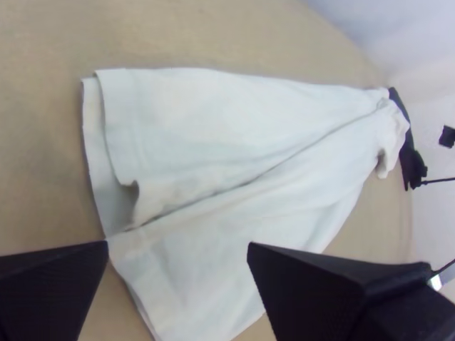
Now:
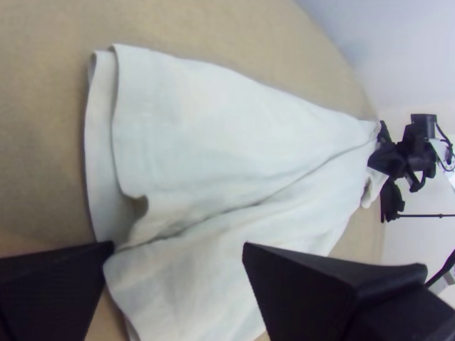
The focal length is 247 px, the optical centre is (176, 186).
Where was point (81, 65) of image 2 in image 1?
[75, 91]
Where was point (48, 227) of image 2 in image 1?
[66, 221]
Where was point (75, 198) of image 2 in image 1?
[85, 196]
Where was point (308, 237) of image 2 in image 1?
[312, 210]
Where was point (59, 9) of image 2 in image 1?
[49, 48]
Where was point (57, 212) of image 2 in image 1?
[71, 208]
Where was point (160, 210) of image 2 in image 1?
[153, 196]
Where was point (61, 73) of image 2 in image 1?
[60, 101]
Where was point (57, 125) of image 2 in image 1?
[63, 141]
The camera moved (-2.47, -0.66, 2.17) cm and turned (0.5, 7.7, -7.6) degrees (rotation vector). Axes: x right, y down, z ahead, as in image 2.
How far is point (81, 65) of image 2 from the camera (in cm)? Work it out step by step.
Match in image 1: (75, 91)
Lens distortion: too large to triangulate
Estimated depth ≈ 10.4 cm
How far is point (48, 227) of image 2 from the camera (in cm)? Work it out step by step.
Match in image 1: (66, 221)
Lens distortion: too large to triangulate
Estimated depth ≈ 9.6 cm
